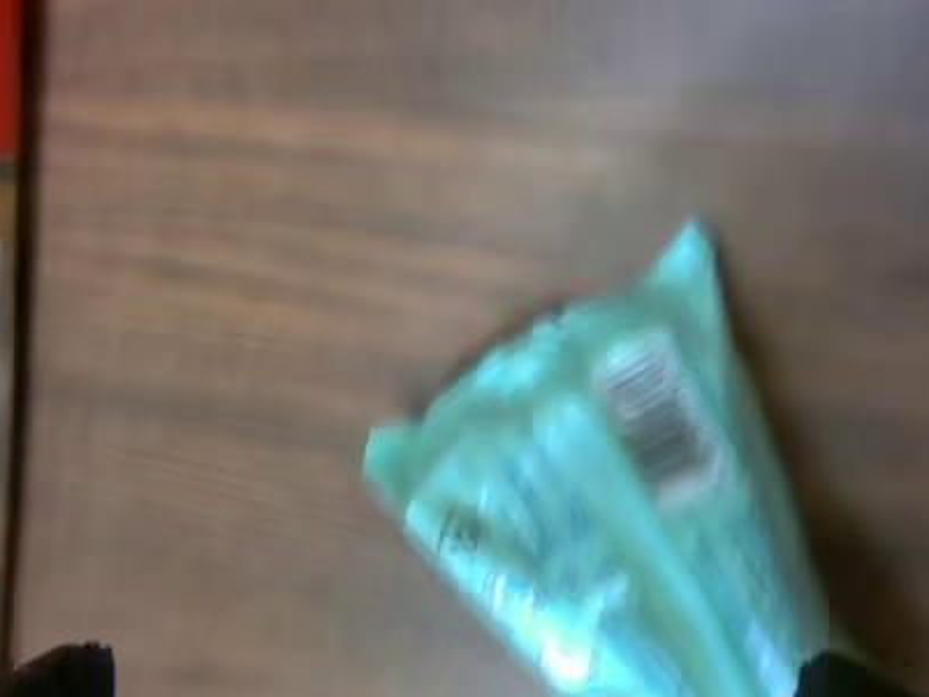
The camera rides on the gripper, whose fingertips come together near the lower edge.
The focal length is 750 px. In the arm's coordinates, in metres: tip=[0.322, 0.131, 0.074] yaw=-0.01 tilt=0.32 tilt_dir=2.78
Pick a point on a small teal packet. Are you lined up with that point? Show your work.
Small teal packet: pixel (631, 624)
Where the gripper would land: (546, 493)
Gap right in the picture ≈ 0.019 m
Gap up in the picture ≈ -0.024 m
Picture right, in the arm's axes = (cos(yaw), sin(yaw)) = (cos(-0.01), sin(-0.01)) = (1.000, -0.010)
Picture up, in the arm's axes = (-sin(yaw), cos(yaw)) = (0.010, 1.000)
Move = gap right · picture right + gap up · picture up = 0.019 · (1.000, -0.010) + (-0.024) · (0.010, 1.000) = (0.019, -0.024) m
New position = tip + move = (0.322, 0.131) + (0.019, -0.024) = (0.341, 0.107) m
Distance to move = √(0.019² + (-0.024)²) = 0.031 m
Lined up (within 0.02 m)? 0.031 ≥ 0.02, so no
